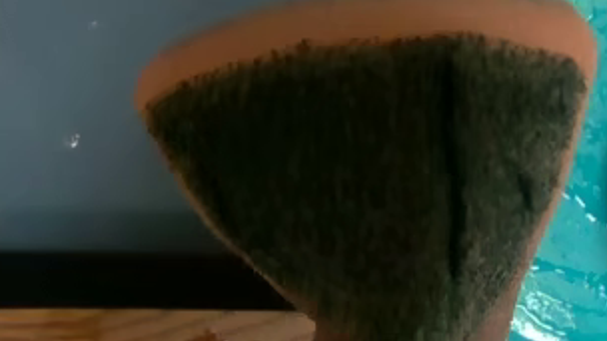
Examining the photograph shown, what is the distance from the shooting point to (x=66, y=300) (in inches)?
10.72

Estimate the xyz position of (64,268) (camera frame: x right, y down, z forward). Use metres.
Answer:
(-0.094, 0.039, 0.282)

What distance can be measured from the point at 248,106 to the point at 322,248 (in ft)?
0.07

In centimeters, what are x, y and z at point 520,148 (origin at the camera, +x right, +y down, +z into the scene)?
(2.7, -0.3, 7.9)

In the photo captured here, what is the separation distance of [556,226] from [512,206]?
7.71 inches

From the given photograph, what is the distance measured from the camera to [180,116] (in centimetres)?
8.5

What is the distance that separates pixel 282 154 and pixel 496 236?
29 mm

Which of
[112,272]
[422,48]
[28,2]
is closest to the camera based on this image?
[422,48]

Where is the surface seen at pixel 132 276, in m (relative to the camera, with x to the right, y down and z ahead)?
(-0.068, 0.043, 0.280)

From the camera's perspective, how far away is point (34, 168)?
0.902ft

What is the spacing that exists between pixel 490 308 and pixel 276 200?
3.2 cm

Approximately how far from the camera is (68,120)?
0.880 ft

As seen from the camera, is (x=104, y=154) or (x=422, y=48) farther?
(x=104, y=154)

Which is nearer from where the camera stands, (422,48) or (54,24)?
(422,48)

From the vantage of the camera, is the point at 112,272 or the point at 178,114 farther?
the point at 112,272

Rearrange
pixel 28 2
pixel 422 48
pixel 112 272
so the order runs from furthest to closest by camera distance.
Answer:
1. pixel 112 272
2. pixel 28 2
3. pixel 422 48

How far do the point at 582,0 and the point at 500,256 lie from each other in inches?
7.38

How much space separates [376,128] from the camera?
76 millimetres

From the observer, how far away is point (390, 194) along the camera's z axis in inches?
3.07

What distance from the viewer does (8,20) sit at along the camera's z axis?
0.852 feet

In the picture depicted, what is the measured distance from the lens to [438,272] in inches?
3.14

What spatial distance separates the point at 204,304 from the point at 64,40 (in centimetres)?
11.6

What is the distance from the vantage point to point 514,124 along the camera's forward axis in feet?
0.26
